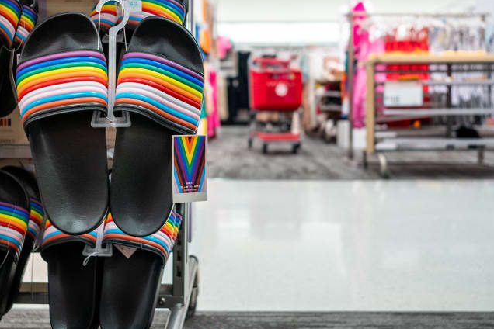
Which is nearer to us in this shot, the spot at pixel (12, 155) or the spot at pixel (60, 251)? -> spot at pixel (60, 251)
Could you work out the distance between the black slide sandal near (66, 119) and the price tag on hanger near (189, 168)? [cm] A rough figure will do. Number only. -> 19
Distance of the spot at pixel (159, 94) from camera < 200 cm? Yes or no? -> yes
